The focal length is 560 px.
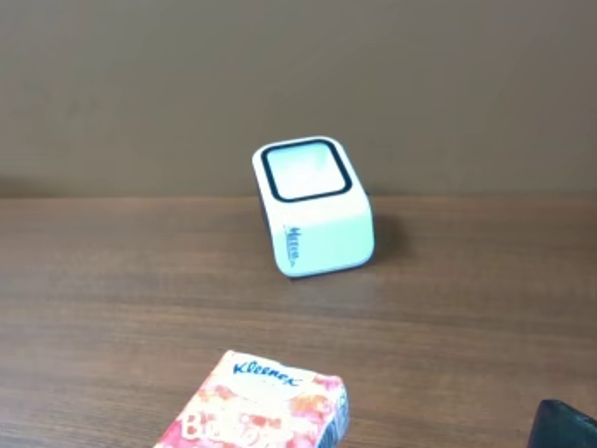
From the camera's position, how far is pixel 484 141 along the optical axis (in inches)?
23.12

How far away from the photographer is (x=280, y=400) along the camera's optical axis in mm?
206

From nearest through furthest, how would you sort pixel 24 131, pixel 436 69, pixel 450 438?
1. pixel 450 438
2. pixel 436 69
3. pixel 24 131

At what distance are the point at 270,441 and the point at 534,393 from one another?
0.22 meters

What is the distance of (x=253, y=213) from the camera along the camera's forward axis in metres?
0.62

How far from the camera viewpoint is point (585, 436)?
82 mm

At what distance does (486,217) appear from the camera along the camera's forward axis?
0.56 metres

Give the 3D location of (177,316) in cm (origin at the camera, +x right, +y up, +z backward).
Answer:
(-10.0, -7.6, -45.4)

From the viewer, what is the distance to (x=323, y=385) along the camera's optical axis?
213 millimetres

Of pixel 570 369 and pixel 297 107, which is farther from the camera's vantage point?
pixel 297 107

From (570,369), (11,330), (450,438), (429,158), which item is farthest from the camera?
(429,158)

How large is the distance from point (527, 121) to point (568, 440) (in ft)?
1.76

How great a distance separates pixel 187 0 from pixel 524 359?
18.30 inches

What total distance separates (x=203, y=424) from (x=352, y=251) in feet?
1.01

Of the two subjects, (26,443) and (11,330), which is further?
(11,330)

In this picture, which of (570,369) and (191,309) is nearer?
(570,369)

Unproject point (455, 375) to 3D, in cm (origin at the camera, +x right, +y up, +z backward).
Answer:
(10.1, -9.8, -36.7)

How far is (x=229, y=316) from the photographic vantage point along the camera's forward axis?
0.45m

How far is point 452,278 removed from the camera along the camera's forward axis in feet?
1.54

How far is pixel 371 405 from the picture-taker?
34.9 centimetres

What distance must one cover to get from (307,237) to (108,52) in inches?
13.39

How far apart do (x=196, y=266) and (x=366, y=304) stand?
172 millimetres

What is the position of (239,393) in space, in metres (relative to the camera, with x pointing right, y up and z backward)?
(-0.023, -0.064, -0.210)
